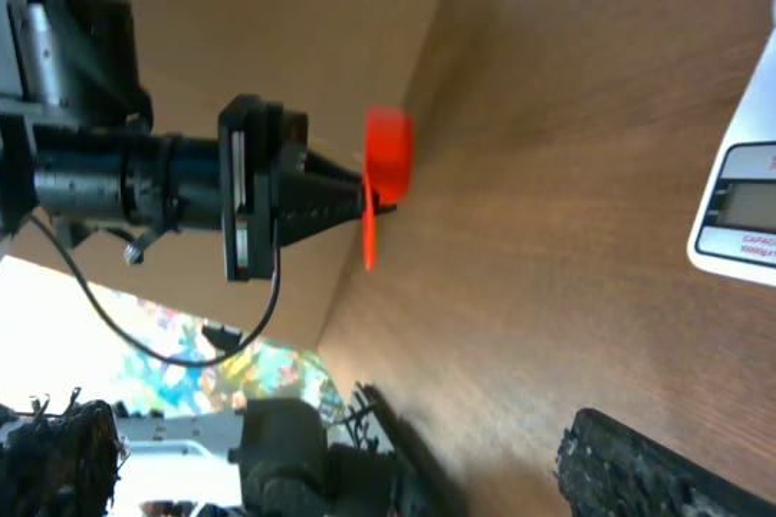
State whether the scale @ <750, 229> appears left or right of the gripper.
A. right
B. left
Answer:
A.
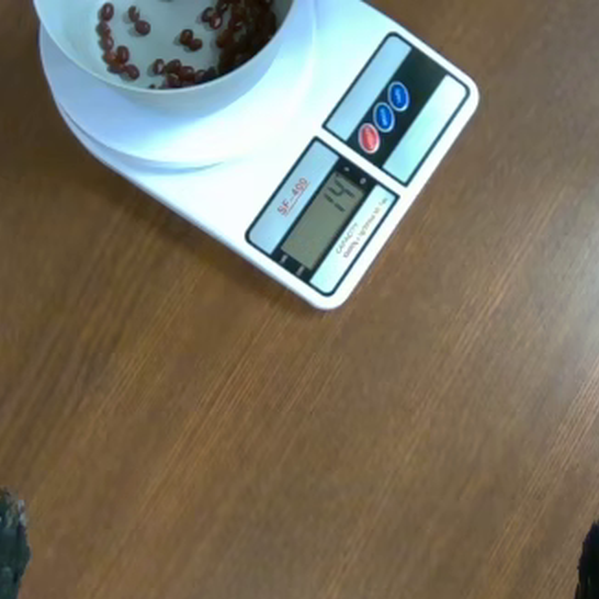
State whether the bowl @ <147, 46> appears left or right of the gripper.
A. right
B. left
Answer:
B.
